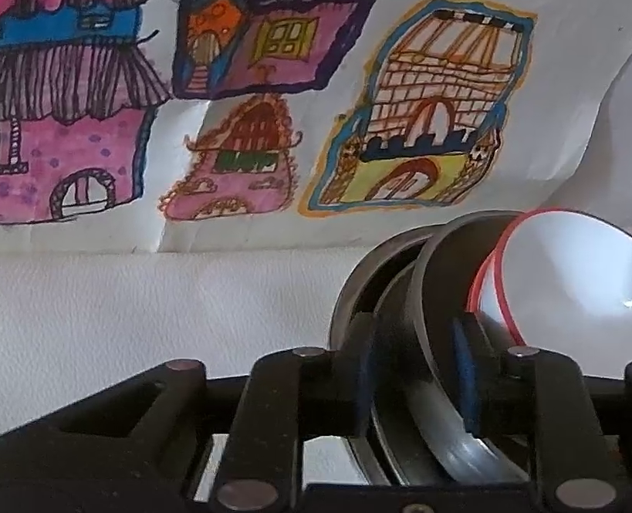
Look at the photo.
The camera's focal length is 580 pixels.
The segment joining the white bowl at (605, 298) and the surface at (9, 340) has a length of 20.1 cm.
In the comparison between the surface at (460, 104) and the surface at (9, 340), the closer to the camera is the surface at (9, 340).
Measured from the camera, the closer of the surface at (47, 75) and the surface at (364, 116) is the surface at (47, 75).
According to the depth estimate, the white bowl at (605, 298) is 18.4 cm from the camera.
